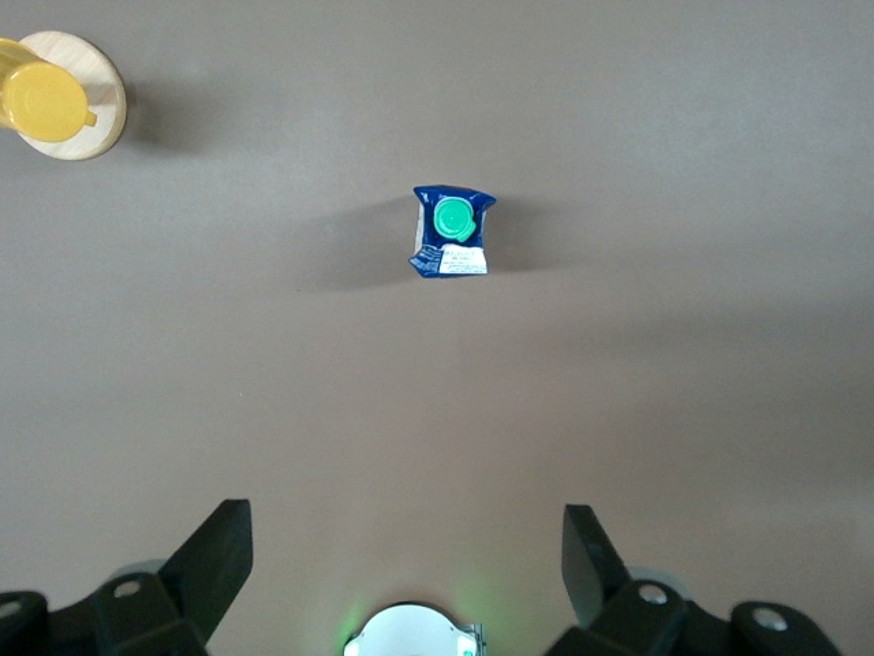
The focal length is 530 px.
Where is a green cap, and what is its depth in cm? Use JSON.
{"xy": [454, 212], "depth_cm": 41.9}
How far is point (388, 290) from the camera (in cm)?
63.2
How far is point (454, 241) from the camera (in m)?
0.42
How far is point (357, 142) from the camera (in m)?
0.59
